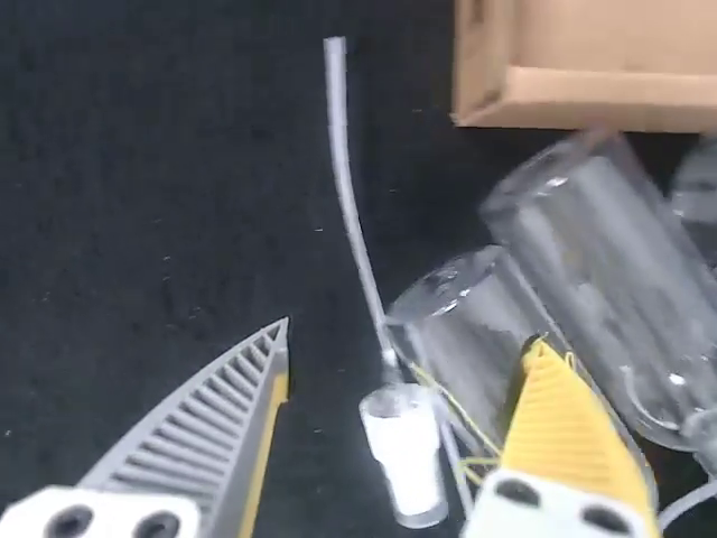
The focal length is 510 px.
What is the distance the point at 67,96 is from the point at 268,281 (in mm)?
87

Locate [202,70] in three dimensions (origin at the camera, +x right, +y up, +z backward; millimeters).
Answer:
(-46, 61, -163)

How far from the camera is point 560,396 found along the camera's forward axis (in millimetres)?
106

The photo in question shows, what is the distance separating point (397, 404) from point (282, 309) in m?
0.05

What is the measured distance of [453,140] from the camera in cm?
16.3

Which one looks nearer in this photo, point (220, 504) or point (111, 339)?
point (220, 504)

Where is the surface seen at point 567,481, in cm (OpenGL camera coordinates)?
(3.6, -3.5, -8.3)

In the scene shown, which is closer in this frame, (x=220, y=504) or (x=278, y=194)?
(x=220, y=504)

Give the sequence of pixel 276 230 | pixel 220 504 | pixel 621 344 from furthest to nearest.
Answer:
pixel 276 230 > pixel 621 344 > pixel 220 504

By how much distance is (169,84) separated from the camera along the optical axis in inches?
6.44

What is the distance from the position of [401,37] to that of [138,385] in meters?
0.14

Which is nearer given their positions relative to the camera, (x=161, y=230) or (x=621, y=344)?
(x=621, y=344)

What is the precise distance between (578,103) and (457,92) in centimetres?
4.5

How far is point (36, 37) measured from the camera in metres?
0.16

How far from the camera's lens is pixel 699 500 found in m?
0.17

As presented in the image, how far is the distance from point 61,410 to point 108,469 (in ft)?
0.38

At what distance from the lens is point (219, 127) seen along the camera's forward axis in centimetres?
16.5

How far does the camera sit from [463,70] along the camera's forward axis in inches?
6.10

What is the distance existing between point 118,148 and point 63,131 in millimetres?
19

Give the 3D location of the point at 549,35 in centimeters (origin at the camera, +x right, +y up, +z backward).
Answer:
(6.3, 7.0, -15.9)

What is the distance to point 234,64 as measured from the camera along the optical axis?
0.533 ft

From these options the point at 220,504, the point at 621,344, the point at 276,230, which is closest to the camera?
the point at 220,504

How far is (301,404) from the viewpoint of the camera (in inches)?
6.88
